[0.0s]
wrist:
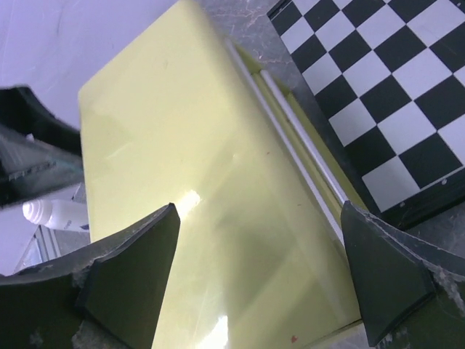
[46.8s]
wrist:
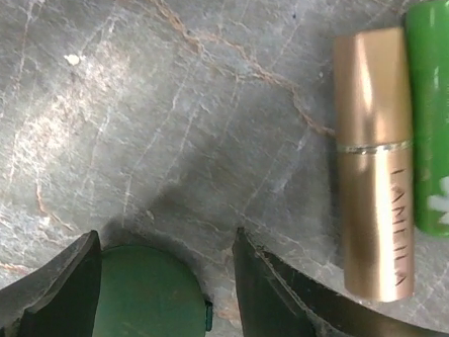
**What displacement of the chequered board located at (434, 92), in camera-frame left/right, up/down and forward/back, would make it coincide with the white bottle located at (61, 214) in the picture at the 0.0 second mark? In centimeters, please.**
left: 43.2 / down: 12.6 / forward: 18.7

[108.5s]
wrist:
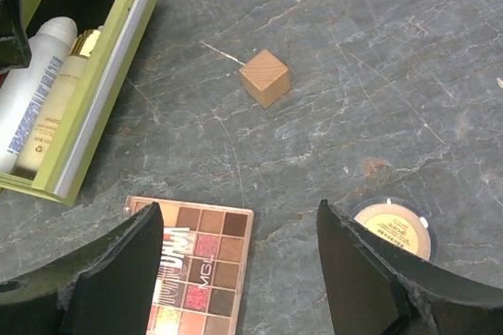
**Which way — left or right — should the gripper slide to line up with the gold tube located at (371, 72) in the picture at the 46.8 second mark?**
right

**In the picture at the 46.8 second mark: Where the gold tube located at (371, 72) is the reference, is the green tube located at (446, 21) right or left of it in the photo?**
right

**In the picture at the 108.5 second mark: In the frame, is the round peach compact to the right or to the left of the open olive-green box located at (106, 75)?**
right

